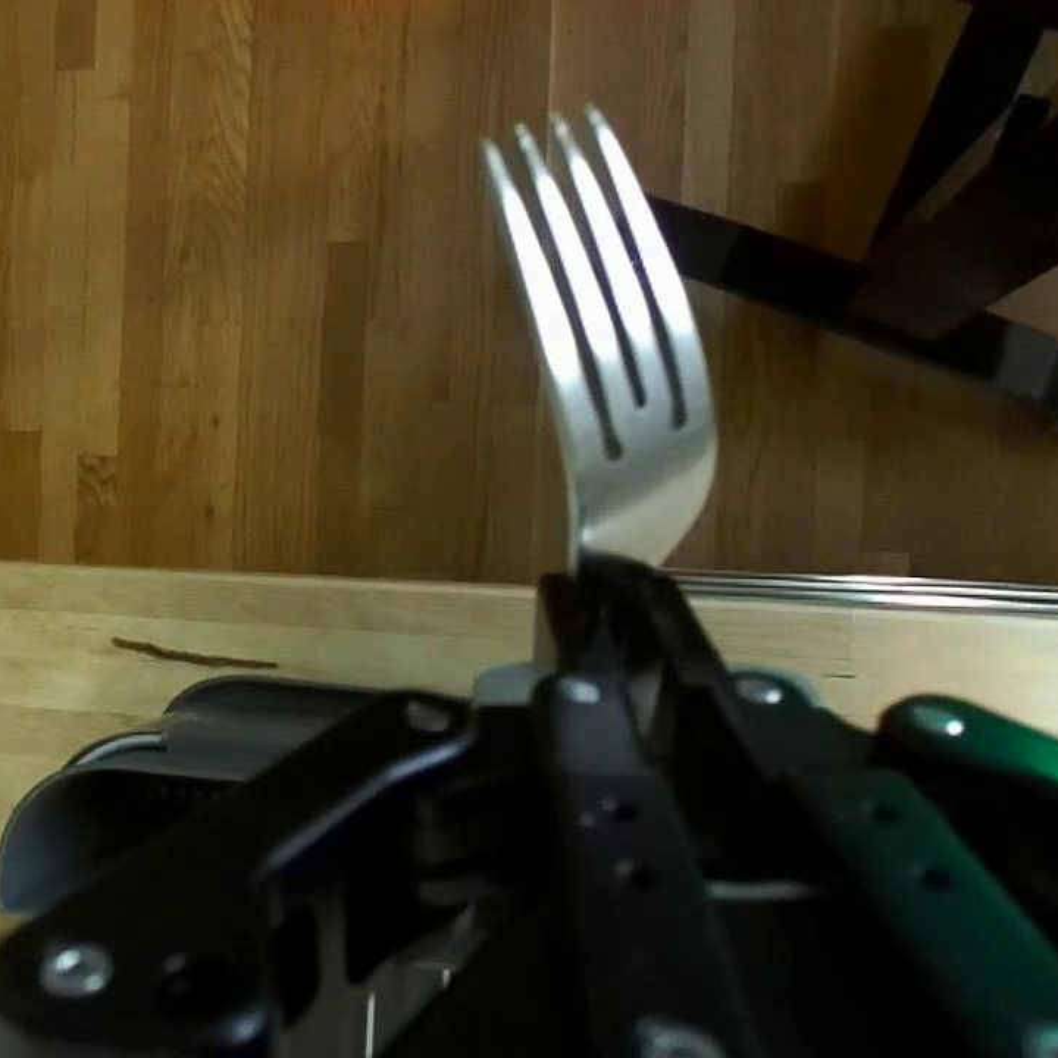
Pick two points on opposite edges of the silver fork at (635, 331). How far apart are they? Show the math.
Real size ≈ 2.2 cm
Endpoints: (539, 352), (693, 319)
Size in the image = √((693 - 539)² + (352 - 319)²) = 157 px
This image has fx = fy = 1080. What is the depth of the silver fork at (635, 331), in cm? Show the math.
Depth = focal length × real size / size in the image = 1080 × 2.2 / 157 = 15.1 cm
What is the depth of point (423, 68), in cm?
140.0
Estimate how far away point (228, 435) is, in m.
1.459
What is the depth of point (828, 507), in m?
1.306
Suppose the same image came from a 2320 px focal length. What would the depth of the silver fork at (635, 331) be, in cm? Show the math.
Depth = focal length × real size / size in the image = 2320 × 2.2 / 157 = 32.5 cm
